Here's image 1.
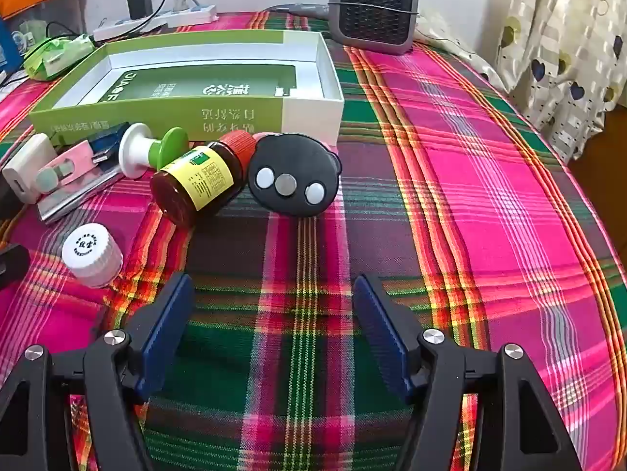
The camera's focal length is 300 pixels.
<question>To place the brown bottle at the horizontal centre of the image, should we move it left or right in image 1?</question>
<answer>Right.</answer>
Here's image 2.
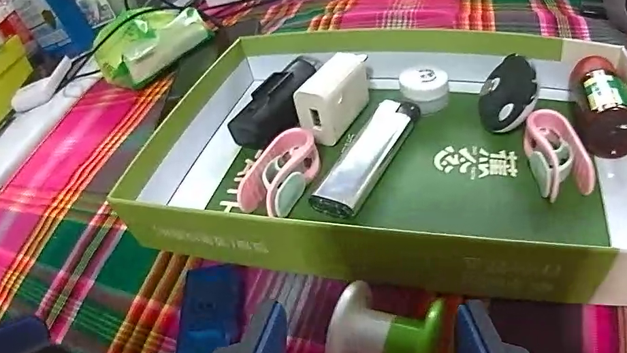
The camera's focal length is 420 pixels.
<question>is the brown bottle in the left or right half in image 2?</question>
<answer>Right.</answer>
